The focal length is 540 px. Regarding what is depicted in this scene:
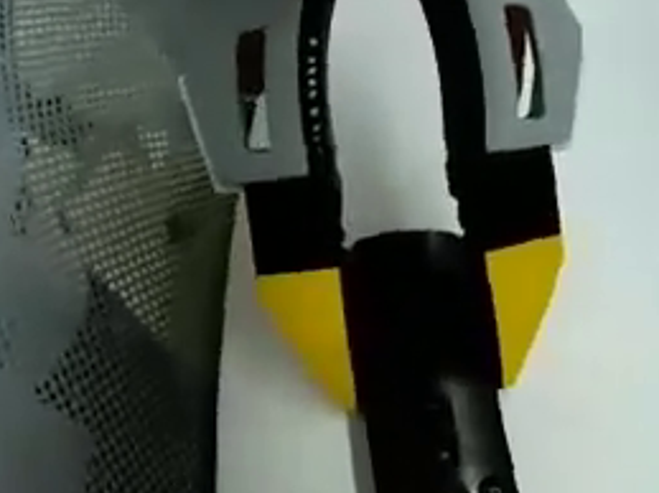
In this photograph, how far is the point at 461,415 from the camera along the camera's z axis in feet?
0.508

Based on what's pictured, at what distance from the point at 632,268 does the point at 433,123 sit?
107 millimetres

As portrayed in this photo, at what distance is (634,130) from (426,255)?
0.411ft

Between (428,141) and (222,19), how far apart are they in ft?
0.415

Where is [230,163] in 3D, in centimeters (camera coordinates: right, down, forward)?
(-2.6, -2.1, 13.8)

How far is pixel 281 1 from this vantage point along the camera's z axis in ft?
0.390

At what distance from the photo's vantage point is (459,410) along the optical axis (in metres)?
0.156

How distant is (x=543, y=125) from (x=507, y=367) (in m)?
0.077

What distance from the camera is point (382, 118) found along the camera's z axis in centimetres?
23.7

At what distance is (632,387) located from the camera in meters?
0.154

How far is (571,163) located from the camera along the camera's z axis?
0.209 metres

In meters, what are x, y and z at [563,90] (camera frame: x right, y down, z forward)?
(0.056, -0.039, 0.119)

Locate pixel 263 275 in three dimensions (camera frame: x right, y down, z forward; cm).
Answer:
(-1.9, 0.8, 14.9)

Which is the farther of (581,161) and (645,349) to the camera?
(581,161)

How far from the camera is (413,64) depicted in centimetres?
25.6

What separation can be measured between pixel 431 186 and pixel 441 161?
0.047ft

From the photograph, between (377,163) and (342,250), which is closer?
(342,250)

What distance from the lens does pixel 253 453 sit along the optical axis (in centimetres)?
16.5

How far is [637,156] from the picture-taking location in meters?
0.206

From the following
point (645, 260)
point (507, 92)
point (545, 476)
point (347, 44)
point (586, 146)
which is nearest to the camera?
point (507, 92)

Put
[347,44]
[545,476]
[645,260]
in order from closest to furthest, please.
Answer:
[545,476] < [645,260] < [347,44]

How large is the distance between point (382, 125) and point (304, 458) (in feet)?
0.474

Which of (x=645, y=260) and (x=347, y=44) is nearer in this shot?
(x=645, y=260)
